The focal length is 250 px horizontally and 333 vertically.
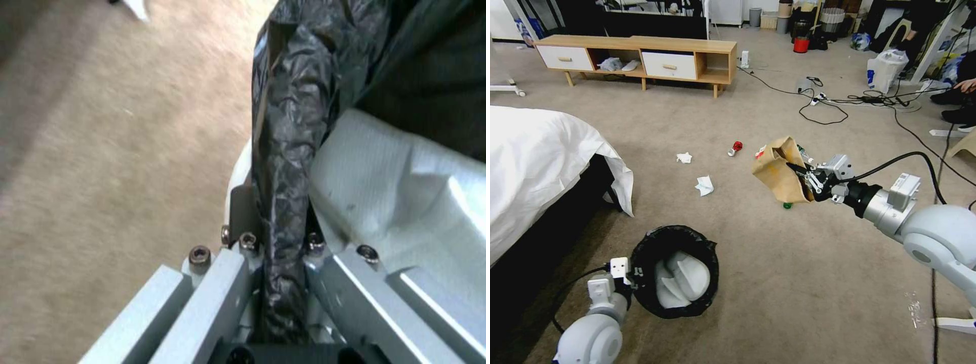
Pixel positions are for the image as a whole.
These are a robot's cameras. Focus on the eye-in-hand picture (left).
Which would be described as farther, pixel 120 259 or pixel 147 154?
pixel 147 154

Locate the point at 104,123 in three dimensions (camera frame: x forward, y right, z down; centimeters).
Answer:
(42.5, -23.6, -7.7)

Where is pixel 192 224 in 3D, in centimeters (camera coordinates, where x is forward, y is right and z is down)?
(37.7, -7.5, 4.8)

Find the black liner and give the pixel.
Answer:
[289, 125]

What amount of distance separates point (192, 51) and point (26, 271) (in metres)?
0.393

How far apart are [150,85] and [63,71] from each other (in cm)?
15.9

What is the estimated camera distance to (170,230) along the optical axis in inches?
14.66

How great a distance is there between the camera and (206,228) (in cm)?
37.6

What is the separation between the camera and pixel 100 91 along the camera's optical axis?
1.423ft

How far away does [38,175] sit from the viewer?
1.275 feet

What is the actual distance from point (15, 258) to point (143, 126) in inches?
9.10

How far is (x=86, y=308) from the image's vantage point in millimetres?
330

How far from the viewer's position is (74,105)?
16.64 inches

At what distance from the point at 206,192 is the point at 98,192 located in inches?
6.69

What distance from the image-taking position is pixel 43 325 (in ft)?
1.055

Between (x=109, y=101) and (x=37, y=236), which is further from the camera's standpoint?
(x=109, y=101)

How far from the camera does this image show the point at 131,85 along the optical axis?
447mm
